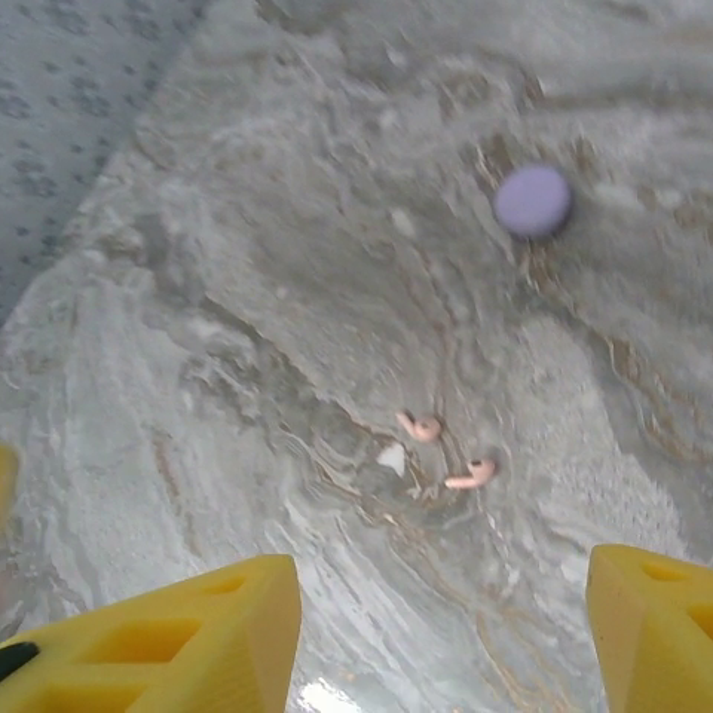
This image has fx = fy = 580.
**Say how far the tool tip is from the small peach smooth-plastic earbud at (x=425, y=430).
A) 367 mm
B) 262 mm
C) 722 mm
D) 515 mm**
B)

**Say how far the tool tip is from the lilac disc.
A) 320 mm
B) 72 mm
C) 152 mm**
A)

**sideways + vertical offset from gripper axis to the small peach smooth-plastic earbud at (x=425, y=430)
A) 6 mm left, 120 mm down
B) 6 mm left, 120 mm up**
A)

